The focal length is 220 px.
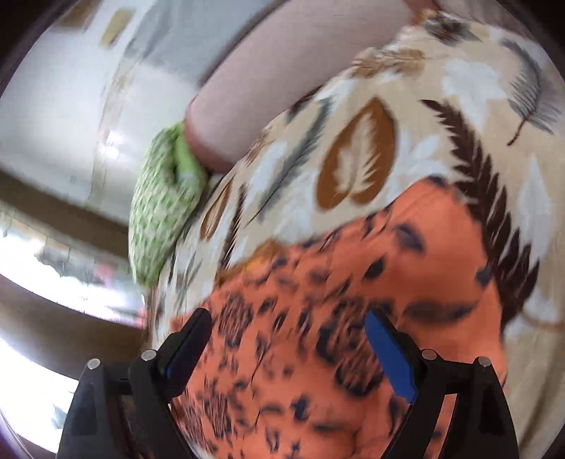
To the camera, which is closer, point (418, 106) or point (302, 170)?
point (418, 106)

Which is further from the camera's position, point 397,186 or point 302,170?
point 302,170

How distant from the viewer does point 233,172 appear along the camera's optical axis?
51.1 centimetres

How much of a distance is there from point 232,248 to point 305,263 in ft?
0.65

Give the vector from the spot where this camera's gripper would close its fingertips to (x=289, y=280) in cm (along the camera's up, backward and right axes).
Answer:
(0.5, -8.2, 0.3)

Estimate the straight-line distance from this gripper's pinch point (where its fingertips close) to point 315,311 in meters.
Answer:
0.05

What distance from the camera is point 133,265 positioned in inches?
26.31

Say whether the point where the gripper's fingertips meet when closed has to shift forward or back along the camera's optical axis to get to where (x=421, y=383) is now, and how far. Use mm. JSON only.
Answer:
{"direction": "back", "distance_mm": 74}

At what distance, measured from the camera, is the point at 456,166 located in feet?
0.44

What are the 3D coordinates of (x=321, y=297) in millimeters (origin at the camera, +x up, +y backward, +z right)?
(-41, -175, 29)

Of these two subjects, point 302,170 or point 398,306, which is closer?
point 398,306

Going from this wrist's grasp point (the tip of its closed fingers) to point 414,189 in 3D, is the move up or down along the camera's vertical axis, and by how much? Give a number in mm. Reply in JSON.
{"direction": "up", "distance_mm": 81}

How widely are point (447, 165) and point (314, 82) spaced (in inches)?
15.25

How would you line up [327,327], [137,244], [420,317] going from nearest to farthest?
[420,317]
[327,327]
[137,244]

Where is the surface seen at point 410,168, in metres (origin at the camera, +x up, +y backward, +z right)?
(0.075, -0.171, 0.118)

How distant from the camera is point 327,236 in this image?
199 mm

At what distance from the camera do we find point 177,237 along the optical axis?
2.043 ft

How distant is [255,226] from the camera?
335 millimetres

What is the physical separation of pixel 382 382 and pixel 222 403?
19.6 cm

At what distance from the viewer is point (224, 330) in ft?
0.85

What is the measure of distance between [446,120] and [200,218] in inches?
22.34

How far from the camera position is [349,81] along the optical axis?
0.893ft

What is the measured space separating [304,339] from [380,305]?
0.228 feet

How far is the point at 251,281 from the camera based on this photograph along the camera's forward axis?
0.26 m

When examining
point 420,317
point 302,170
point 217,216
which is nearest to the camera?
point 420,317

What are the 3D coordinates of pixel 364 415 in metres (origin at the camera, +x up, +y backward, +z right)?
(-0.111, -0.105, 0.052)

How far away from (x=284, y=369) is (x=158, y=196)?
56.5 cm
